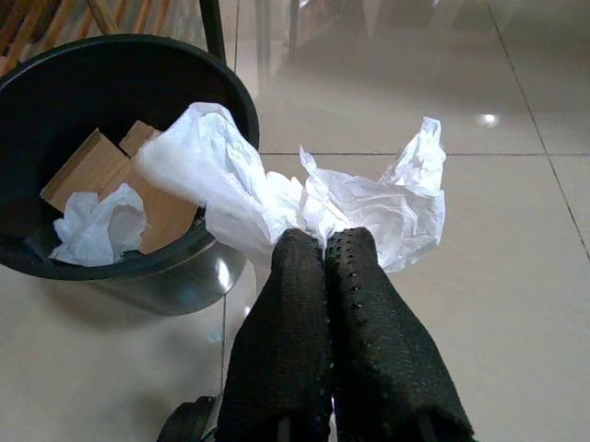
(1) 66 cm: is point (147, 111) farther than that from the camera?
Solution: Nope
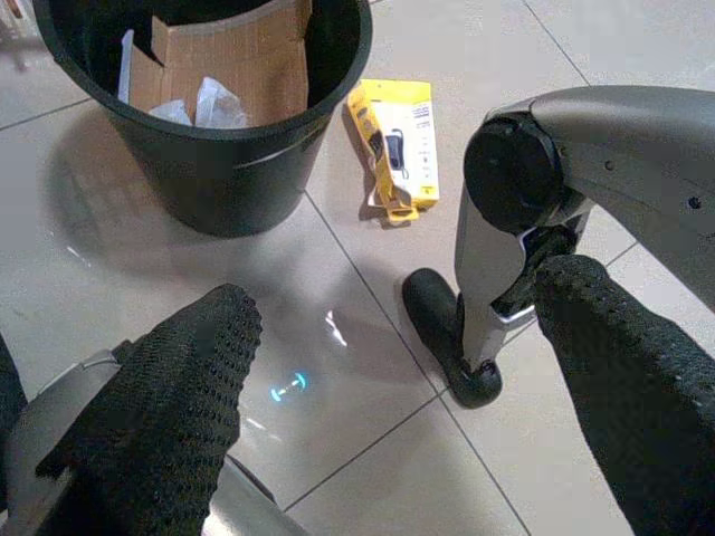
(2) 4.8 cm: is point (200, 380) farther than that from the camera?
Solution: Yep
